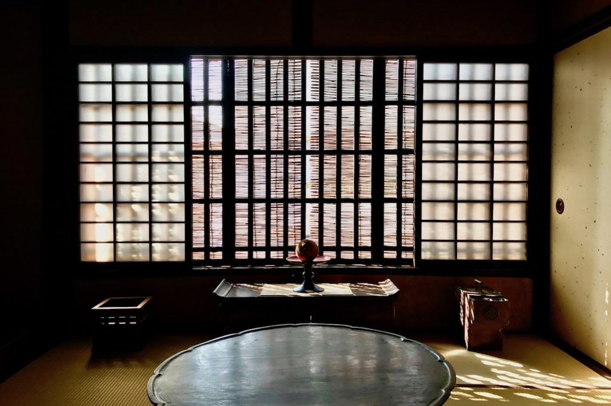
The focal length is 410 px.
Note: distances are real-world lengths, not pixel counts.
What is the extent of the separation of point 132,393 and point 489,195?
12.4 ft

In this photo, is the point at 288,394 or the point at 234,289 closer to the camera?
the point at 288,394

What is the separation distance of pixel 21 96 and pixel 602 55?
5484 millimetres

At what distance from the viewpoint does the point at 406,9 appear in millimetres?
4203

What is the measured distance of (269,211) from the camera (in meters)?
4.40

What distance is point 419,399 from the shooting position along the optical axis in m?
1.87

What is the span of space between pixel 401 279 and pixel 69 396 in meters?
3.11

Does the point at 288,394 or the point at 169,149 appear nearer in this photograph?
the point at 288,394

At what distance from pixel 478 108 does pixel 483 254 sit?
155 centimetres

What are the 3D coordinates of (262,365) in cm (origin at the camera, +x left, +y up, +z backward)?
(24, -91, -226)

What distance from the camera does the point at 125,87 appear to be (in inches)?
167

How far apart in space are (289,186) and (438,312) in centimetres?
208

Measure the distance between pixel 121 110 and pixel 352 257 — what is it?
291cm

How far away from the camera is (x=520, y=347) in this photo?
154 inches

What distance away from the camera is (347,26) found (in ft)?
13.8

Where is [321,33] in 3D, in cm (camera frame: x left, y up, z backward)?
(-17, 176, -421)

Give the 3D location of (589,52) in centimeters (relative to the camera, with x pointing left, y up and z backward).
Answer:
(-254, 135, -363)

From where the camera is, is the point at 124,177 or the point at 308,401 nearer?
the point at 308,401

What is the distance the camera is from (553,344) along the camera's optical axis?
13.1 ft

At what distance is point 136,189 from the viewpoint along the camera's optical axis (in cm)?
428

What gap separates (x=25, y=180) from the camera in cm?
416
